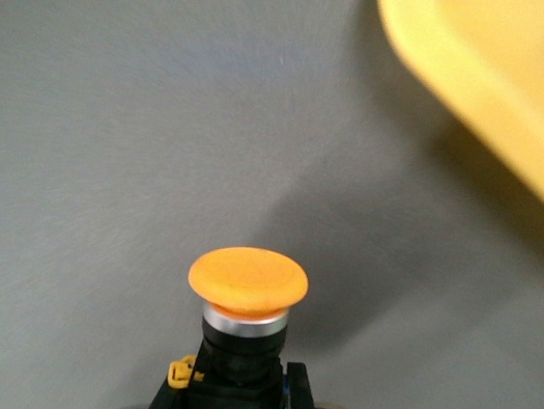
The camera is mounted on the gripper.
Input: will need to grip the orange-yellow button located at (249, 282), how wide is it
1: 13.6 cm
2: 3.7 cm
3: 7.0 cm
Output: 2
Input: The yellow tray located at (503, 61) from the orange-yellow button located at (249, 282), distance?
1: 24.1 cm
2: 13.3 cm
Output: 2
